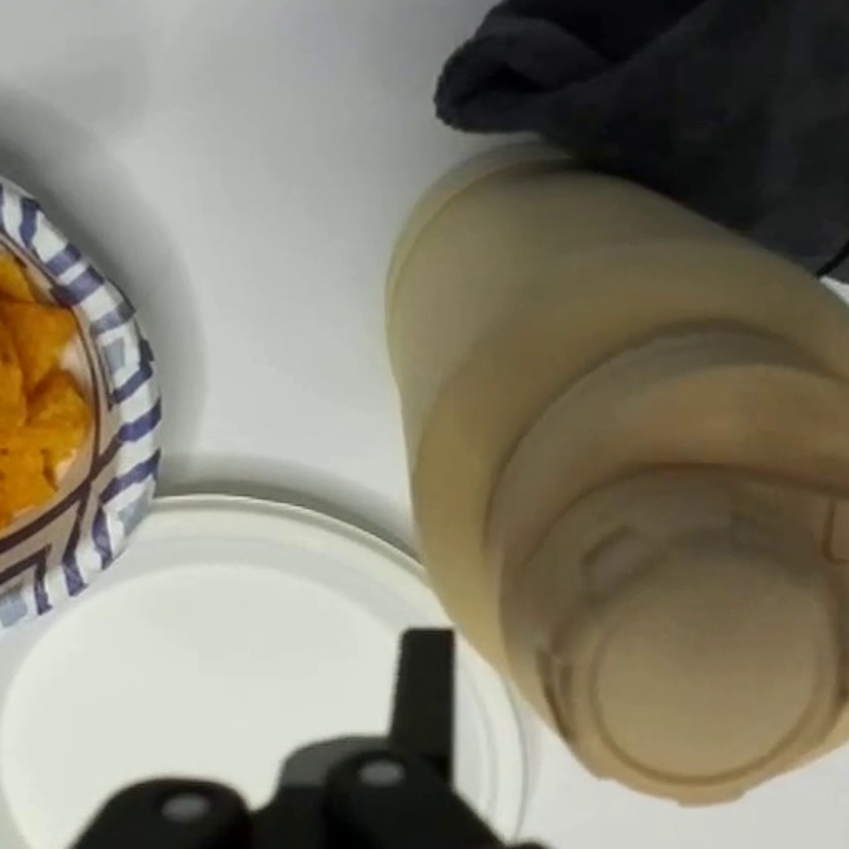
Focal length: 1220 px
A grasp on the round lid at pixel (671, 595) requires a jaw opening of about 4.0 cm.
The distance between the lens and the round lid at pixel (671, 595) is 14.9 cm.
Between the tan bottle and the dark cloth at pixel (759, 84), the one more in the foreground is the tan bottle.
